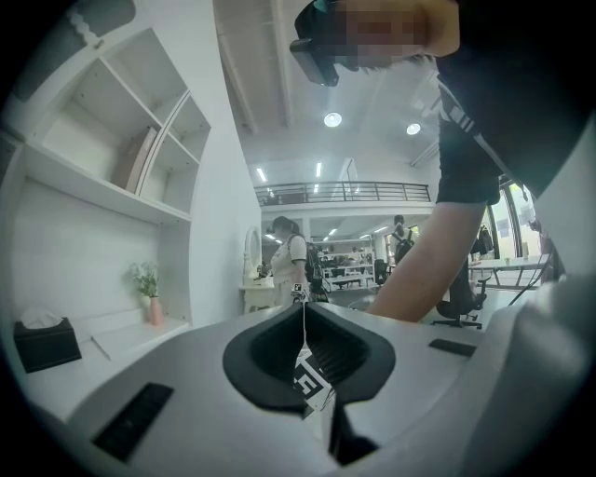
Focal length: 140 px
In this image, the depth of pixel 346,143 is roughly 4632mm.
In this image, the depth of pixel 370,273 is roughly 4827mm.
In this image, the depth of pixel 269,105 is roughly 3566mm.
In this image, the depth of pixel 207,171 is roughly 882mm.
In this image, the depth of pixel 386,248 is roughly 5720mm.
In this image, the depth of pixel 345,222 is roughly 5065mm.
